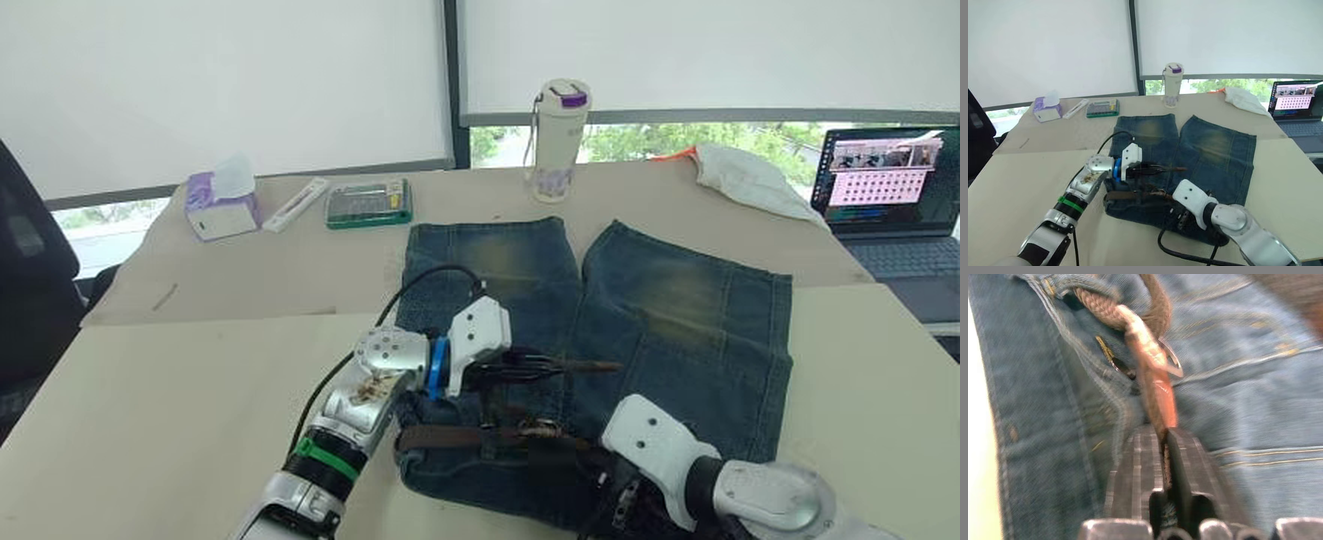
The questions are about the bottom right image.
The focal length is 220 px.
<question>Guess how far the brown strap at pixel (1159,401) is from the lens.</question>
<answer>10 cm</answer>
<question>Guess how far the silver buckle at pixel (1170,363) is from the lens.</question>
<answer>12 cm</answer>
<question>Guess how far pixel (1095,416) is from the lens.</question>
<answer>12 cm</answer>
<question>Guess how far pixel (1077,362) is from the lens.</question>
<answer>13 cm</answer>
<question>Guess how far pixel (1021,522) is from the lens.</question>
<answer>10 cm</answer>
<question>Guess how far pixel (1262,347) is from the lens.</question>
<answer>17 cm</answer>
